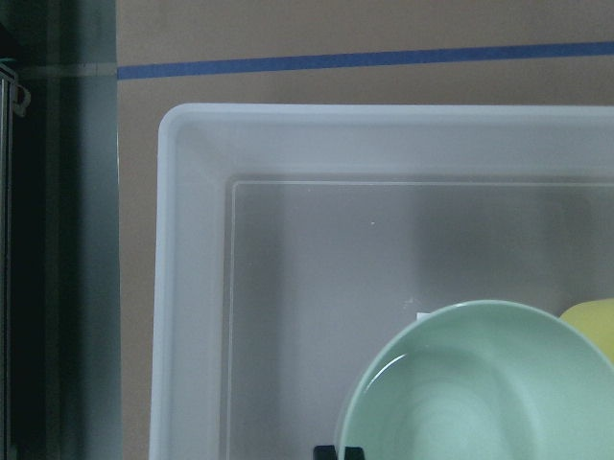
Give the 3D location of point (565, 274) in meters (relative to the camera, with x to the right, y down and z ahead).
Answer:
(0.171, 0.028, 0.296)

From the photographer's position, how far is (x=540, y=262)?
29.7 cm

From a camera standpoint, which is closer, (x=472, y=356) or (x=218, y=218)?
(x=472, y=356)

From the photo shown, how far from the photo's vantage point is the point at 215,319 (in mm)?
294

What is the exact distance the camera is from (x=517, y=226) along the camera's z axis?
0.983ft

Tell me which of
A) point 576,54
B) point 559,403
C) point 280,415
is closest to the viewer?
point 559,403

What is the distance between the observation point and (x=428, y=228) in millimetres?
301

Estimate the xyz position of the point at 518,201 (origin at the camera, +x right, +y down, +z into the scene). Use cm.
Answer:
(14.3, -2.1, 30.1)

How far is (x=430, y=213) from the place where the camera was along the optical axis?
0.302m

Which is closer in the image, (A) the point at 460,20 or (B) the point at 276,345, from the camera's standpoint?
(B) the point at 276,345

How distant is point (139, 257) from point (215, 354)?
0.084 meters

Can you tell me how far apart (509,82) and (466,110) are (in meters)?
0.128

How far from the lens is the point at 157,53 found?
31.8 centimetres

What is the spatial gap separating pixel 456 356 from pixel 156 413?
146 mm

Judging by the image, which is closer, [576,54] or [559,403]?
[559,403]

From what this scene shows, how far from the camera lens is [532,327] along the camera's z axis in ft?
0.651

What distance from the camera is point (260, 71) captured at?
315 millimetres

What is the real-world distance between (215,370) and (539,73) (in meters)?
0.302

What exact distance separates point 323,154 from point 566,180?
0.549 ft

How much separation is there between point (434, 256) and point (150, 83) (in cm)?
23.1

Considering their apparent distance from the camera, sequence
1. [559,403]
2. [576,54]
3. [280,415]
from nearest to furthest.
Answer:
[559,403], [280,415], [576,54]

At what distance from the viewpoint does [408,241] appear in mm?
300

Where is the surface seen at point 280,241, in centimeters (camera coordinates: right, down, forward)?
(-1.8, 0.6, 30.2)
